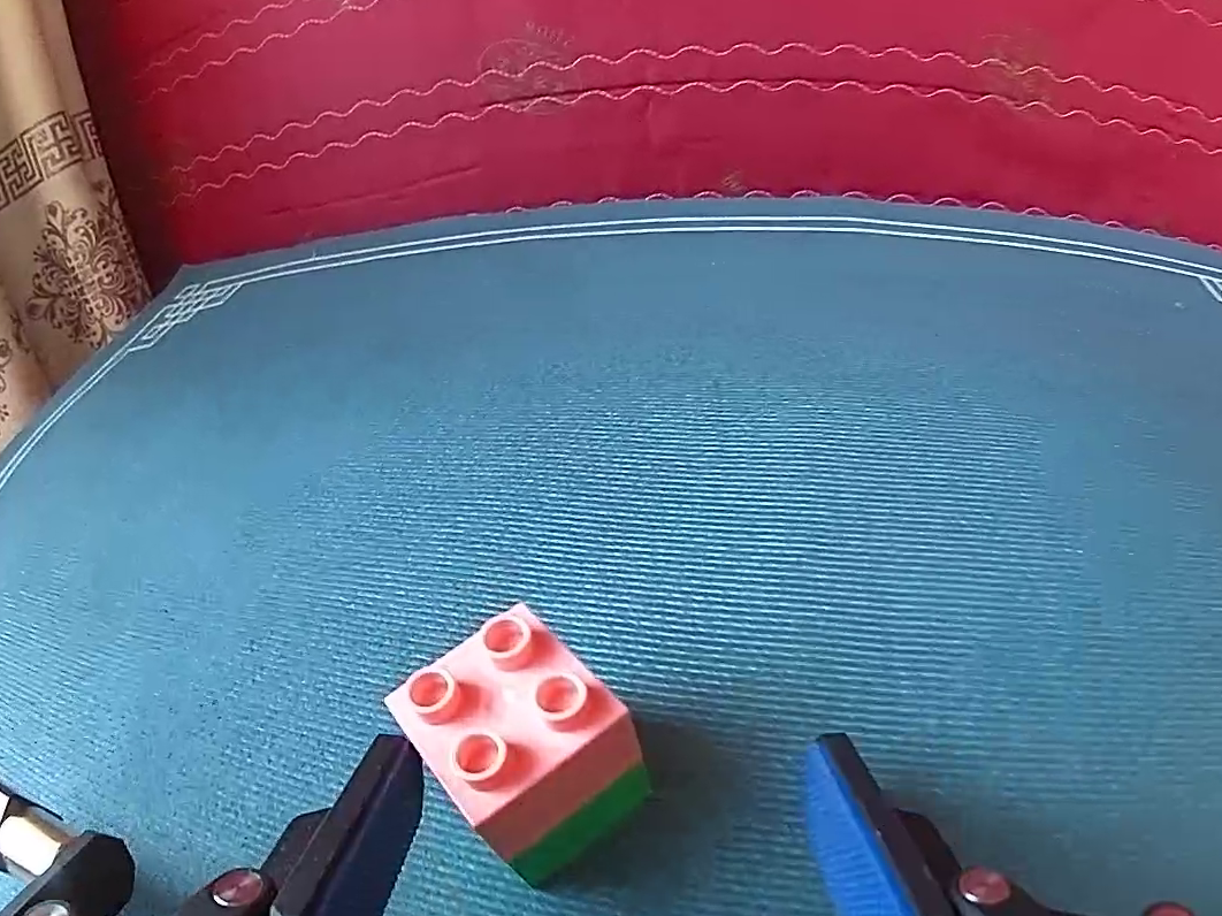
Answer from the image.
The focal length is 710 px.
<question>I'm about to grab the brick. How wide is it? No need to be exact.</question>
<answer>30 mm</answer>
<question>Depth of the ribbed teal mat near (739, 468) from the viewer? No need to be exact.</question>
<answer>204 mm</answer>
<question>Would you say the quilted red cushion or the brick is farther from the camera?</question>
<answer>The quilted red cushion</answer>
